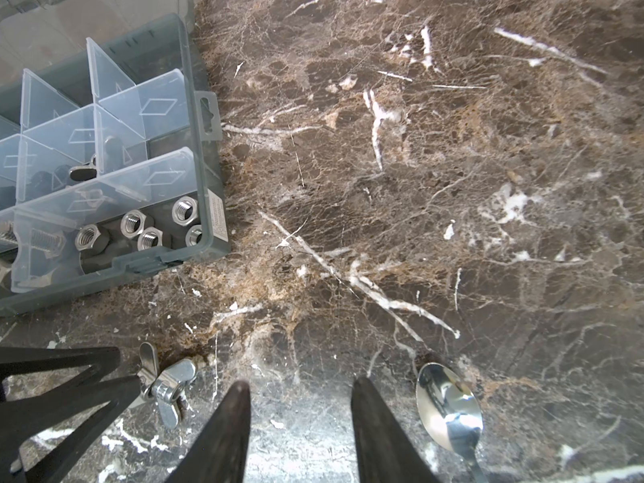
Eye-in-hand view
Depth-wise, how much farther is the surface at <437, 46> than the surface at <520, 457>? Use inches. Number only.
2.4
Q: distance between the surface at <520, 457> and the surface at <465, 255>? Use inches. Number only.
4.7
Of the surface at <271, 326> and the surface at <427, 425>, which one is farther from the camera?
surface at <271, 326>
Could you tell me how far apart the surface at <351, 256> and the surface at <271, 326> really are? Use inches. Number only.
3.1
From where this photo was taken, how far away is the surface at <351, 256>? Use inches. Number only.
8.3
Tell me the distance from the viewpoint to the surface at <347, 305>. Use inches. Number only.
8.1
